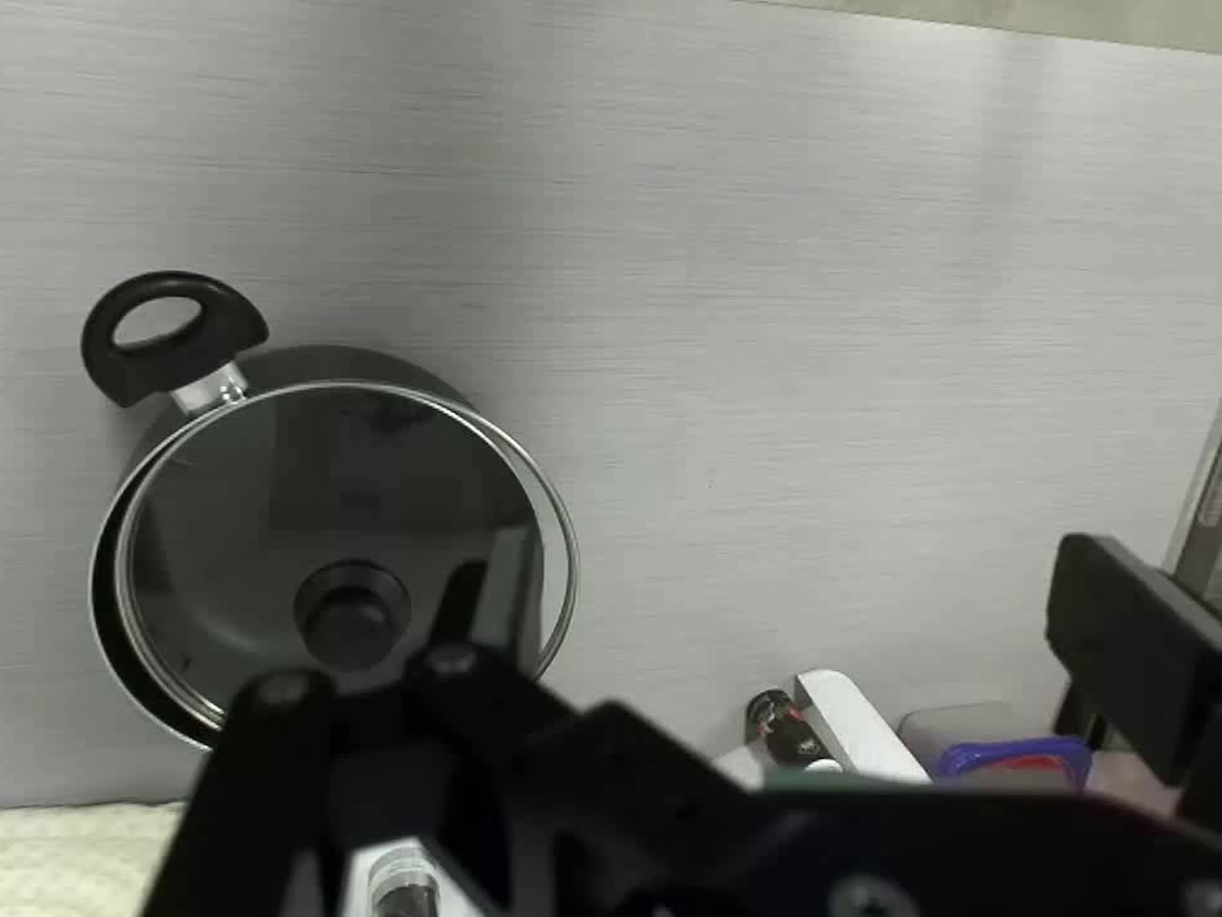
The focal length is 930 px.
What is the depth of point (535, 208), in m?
0.57
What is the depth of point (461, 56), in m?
0.53
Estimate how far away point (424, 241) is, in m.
0.56
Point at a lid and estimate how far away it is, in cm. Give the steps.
Pixel: (329, 568)
Edge pixels: (118, 576), (533, 509)
Size in pixels = sqrt((533 - 118)^2 + (576 - 509)^2) = 420 px
Physical size ≈ 22.6 cm
Depth = focal length * physical size / size in pixels = 930 * 22.6 / 420 = 50.0 cm
